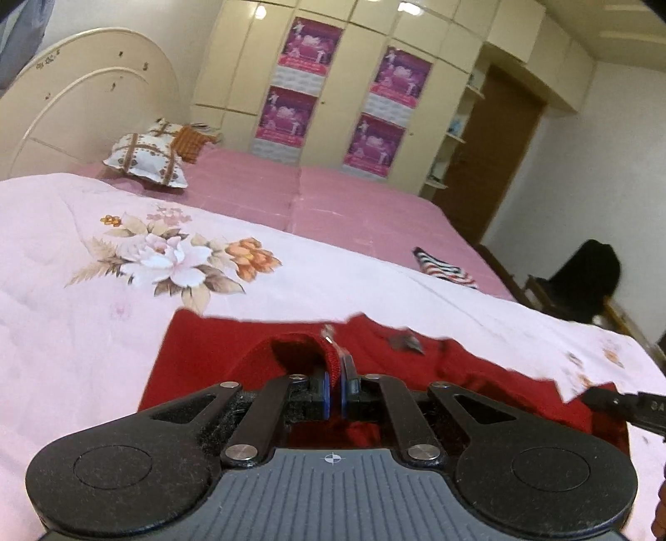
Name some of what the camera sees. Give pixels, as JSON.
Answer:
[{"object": "red garment", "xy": [258, 354]}]

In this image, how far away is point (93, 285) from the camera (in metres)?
0.24

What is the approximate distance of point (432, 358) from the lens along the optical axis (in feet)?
1.09

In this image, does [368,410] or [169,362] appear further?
[169,362]

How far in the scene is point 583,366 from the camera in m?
0.45

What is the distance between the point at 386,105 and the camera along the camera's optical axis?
2134mm

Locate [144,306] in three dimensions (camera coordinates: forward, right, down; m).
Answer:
(0.254, -0.179, 0.017)

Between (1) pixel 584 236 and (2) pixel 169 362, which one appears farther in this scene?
(1) pixel 584 236

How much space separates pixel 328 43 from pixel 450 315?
2.33 meters

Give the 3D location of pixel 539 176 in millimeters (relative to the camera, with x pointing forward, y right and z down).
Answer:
(2623, 2157, -1187)

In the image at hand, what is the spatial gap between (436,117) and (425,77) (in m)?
0.36

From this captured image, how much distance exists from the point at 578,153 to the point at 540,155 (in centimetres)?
54.0

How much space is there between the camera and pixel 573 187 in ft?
7.14

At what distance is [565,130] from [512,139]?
0.63 metres

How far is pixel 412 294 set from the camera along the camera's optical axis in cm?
44.2

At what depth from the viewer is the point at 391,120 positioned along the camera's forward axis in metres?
2.21

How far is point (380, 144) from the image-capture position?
233.0 cm

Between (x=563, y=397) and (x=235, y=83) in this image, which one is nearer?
(x=563, y=397)
